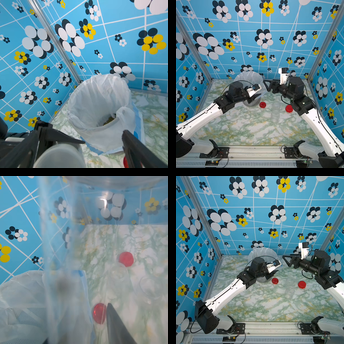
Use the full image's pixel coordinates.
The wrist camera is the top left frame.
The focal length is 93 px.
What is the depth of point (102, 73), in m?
0.744
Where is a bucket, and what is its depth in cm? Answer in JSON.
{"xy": [98, 90], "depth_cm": 44.8}
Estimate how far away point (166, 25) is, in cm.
35.0
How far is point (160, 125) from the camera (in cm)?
41.9
